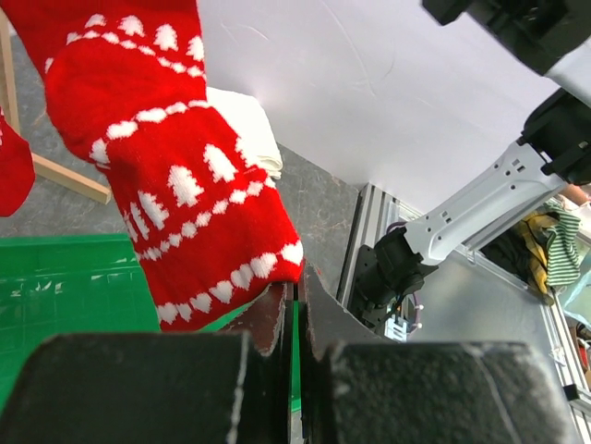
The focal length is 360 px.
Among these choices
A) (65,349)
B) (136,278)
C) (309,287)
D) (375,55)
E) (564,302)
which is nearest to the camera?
(65,349)

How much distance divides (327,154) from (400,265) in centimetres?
38.8

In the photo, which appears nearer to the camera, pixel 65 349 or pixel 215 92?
pixel 65 349

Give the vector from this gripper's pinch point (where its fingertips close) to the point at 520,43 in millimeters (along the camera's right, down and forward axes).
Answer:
(136, -129, 70)

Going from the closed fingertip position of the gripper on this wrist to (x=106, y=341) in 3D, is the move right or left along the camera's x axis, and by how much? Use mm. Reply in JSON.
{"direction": "left", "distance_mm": 17}

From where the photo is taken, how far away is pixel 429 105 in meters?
0.714

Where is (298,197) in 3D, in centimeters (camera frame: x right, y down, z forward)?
(-0.4, -5.0, 71.4)

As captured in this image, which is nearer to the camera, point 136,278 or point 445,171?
point 136,278

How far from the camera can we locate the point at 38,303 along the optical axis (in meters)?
0.395

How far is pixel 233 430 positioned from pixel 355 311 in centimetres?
57.6

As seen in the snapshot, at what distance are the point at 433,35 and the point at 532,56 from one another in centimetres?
47.2

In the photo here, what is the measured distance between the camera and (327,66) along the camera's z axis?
2.334 feet

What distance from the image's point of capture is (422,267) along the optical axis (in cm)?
52.0

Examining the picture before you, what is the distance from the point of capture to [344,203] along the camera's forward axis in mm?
771

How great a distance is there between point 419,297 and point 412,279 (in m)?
0.187

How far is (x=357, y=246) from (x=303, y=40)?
16.14 inches

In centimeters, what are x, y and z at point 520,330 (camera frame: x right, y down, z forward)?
(47.6, 23.3, 77.7)

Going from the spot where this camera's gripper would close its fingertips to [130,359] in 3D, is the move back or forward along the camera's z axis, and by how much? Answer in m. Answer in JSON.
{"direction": "back", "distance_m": 0.117}

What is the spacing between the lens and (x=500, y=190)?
1.428 feet

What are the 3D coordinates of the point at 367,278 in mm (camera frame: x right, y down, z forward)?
(111, 92, 600)

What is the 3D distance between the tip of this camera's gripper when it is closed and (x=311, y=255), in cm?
48.6

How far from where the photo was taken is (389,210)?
2.711 feet

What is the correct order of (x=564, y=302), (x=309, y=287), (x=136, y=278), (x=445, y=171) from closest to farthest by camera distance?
1. (x=309, y=287)
2. (x=136, y=278)
3. (x=445, y=171)
4. (x=564, y=302)

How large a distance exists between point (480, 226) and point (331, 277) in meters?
0.255

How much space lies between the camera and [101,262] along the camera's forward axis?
1.433ft

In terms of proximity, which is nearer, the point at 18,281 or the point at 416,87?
the point at 18,281

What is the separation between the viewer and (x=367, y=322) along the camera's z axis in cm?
58.2
